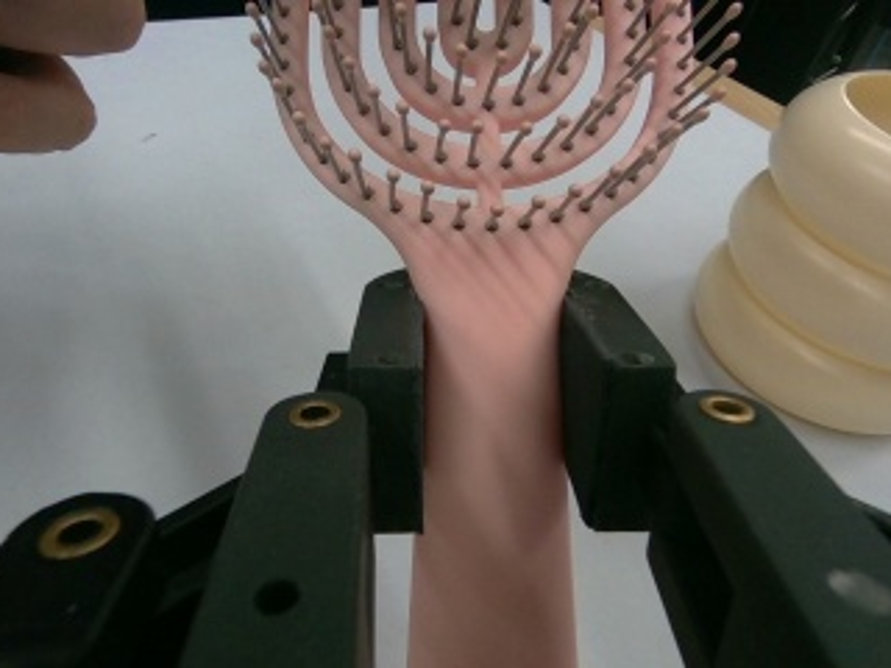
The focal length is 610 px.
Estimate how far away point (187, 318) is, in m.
0.225
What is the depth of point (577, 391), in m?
0.090
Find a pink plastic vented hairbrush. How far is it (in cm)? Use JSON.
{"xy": [477, 137], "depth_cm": 9.8}
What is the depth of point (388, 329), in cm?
8.9
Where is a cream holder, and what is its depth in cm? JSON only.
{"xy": [867, 282], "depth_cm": 18.3}
